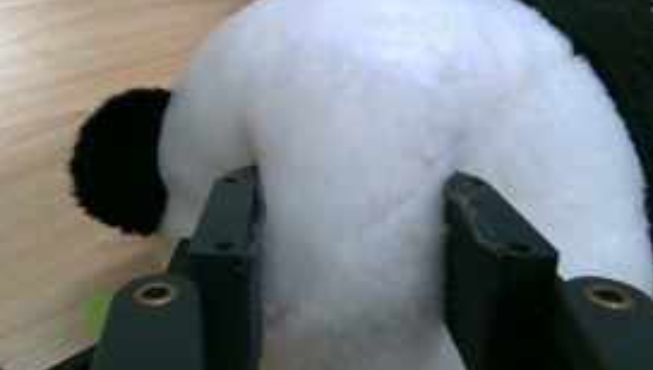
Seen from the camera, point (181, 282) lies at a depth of 71 mm.
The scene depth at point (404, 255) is 93 mm.
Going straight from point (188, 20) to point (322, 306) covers 207 mm.
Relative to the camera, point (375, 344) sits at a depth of 94 mm.
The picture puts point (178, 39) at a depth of 247 mm.
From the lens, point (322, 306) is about 94 mm away.
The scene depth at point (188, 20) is 259 mm.
